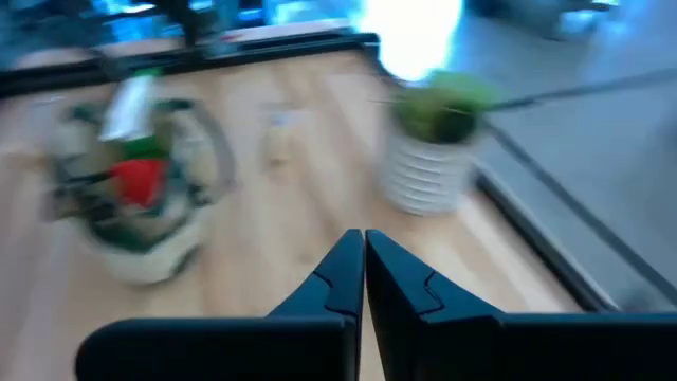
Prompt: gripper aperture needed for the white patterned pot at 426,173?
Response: 11.8 cm

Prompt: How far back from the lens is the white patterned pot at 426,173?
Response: 41.2 cm

